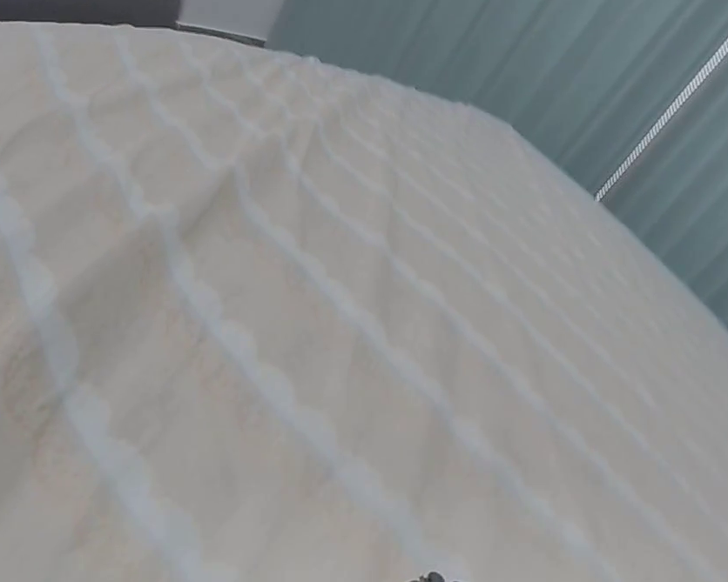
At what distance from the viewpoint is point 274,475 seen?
17.5 cm

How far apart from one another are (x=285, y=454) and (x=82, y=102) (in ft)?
1.036

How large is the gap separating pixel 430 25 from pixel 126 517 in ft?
6.112

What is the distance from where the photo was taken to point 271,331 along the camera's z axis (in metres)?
0.235

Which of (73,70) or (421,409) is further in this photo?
(73,70)

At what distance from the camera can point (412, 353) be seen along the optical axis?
27.1cm

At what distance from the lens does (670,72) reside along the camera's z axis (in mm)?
1146

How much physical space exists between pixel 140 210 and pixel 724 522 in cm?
51.2

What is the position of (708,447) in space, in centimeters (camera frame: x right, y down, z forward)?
(36.0, 15.7, 37.1)

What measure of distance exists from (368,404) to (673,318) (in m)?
0.670

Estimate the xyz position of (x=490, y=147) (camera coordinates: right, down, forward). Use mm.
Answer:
(235, -281, 840)

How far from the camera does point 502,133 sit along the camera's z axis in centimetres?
103.9

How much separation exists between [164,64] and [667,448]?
604mm

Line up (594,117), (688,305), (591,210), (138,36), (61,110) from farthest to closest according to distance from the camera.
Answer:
(594,117) → (591,210) → (688,305) → (138,36) → (61,110)

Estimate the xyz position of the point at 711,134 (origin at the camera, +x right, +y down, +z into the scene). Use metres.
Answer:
(1.017, -0.516, 1.105)

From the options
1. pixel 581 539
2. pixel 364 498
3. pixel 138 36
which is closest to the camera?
pixel 364 498

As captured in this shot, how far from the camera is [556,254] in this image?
55.3cm

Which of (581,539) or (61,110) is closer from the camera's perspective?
(581,539)

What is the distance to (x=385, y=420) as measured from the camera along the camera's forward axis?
0.222 m

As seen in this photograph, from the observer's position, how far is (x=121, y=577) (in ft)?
0.400

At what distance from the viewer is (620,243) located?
84.2 centimetres

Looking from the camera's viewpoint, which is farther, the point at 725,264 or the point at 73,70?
the point at 725,264

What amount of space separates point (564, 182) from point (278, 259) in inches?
36.23
